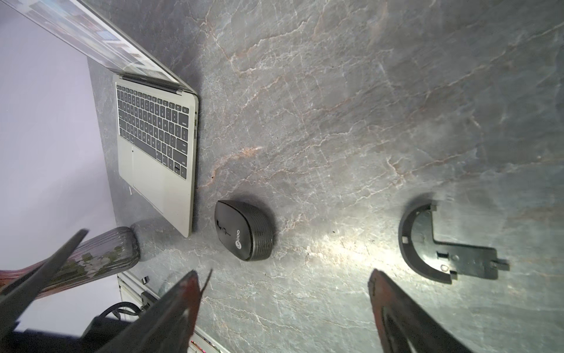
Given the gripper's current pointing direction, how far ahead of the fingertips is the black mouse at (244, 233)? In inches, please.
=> 3.9
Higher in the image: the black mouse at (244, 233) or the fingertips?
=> the black mouse at (244, 233)
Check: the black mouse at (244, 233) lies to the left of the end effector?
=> yes
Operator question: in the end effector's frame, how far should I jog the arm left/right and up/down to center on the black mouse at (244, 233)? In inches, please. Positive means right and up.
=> [-1.7, -2.4]
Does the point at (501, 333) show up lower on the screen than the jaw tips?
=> yes
